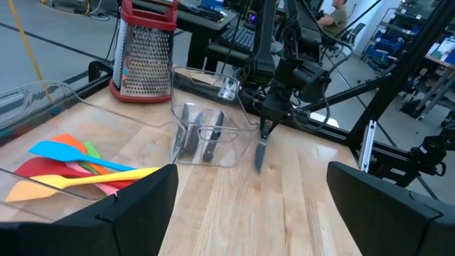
> In the image, which direction should the yellow spatula at (27, 190) be nudged to increase its distance from the blade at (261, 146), left or right?
left
> To guard the blade against a sideways collision with the yellow spatula at (27, 190), on which side of the blade should a bumper go, left or right?
left
> If the blue spatula at (54, 150) slid straight toward the gripper, which way would it move across this image, right or left?
right
> Judging sizes from this photo as if everything were the same distance away, would you underestimate or overestimate the size of the blade relative to the yellow spatula at (27, 190)?
underestimate
